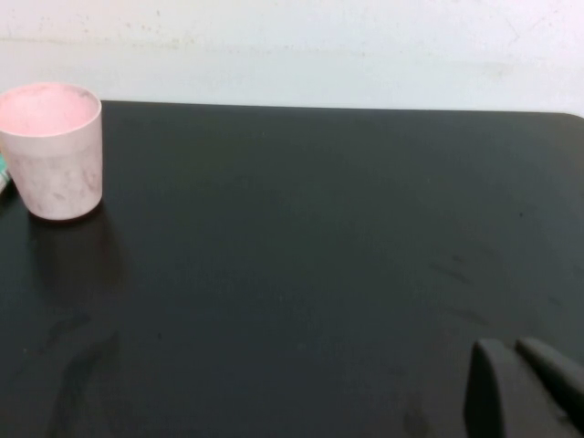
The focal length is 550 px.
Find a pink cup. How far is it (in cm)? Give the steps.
Position in the image: (49, 120)
Edge pixels: (51, 83), (51, 219)
Span in pixels = 219 − 83 = 136 px
True span ≈ 11.2 cm
Distance = focal length × true span / span in pixels = 550 × 11.2 / 136 = 45.3 cm
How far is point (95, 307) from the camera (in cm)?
38.2
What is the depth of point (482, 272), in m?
0.45
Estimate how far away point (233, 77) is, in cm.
62.8
